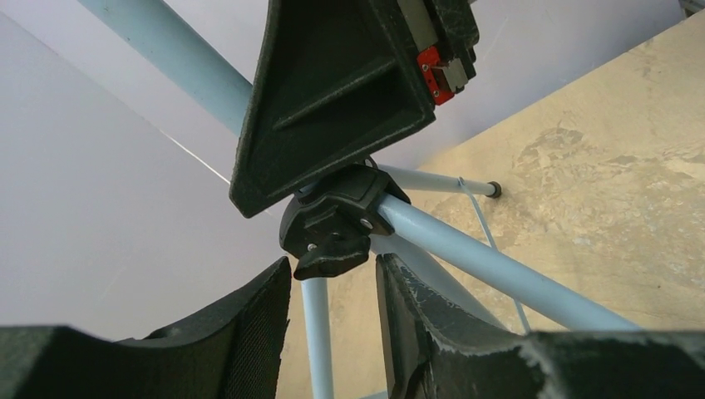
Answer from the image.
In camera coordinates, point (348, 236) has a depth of 14.1 cm.
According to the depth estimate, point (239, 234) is 69.3 cm from the camera.
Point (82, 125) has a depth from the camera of 55.9 cm.
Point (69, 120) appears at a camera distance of 54.7 cm.
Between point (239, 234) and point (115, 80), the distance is 33.6 cm.
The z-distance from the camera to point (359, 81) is 11.6 cm.
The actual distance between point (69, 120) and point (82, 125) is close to 1.8 cm.
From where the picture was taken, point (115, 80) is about 59.6 cm away.
